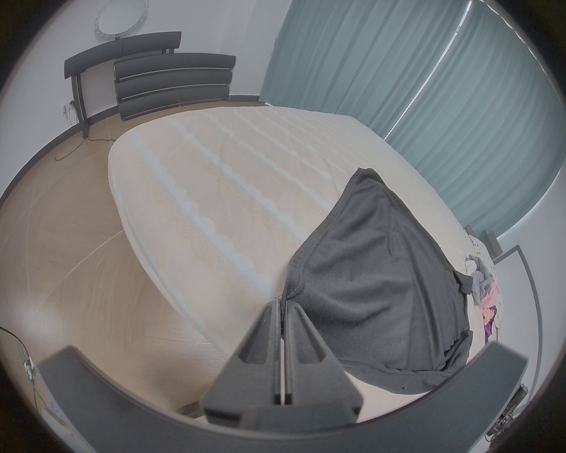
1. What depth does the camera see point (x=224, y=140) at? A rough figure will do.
25 cm
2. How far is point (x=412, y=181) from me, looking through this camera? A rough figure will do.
60 cm
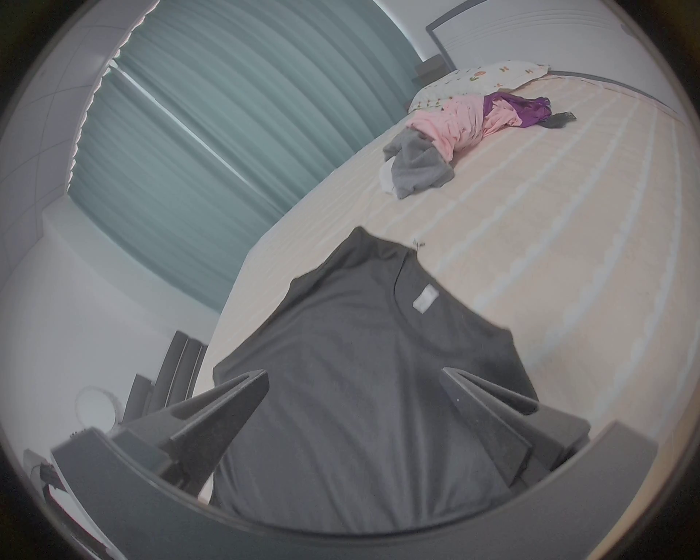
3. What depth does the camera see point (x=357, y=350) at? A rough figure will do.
24 cm
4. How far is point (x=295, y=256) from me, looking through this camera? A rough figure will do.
58 cm
